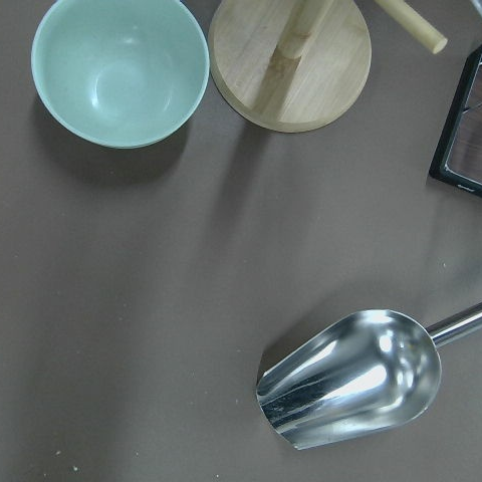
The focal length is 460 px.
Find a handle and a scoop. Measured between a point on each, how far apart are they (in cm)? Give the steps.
Handle: at (481, 312), depth ≈ 37.1 cm
Scoop: at (351, 377), depth ≈ 38.6 cm
Difference in the image plane ≈ 11.4 cm
Depth difference = 38.6 − 37.1 = 1.5 cm
Straight-line distance = √(difference in the image plane² + depth difference²) = √(11.4² + 1.5²) = 11.5 cm
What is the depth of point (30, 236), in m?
0.39
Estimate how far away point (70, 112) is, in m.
0.37
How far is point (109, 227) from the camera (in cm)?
40.0
